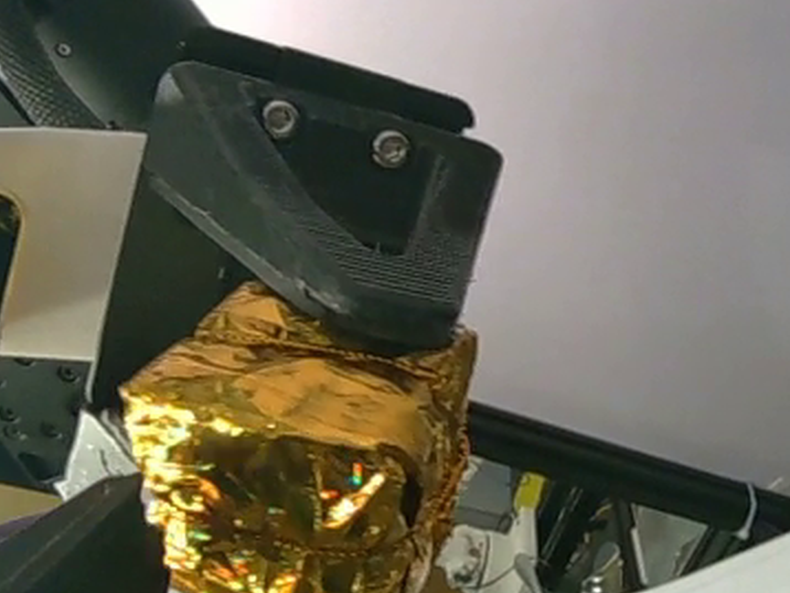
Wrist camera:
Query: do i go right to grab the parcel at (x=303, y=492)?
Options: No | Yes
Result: No
